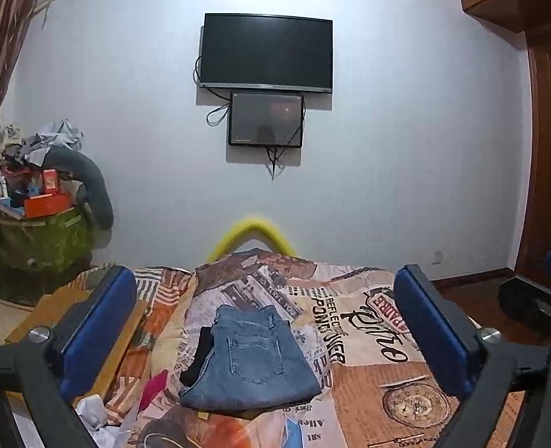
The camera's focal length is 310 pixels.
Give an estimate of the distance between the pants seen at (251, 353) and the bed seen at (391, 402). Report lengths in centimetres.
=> Roughly 31 centimetres
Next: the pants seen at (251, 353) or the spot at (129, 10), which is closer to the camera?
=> The pants seen at (251, 353)
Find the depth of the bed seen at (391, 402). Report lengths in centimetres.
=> Roughly 50 centimetres
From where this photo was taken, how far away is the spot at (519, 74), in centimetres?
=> Roughly 174 centimetres
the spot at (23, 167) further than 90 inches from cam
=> Nope
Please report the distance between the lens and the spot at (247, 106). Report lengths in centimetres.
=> Roughly 156 centimetres
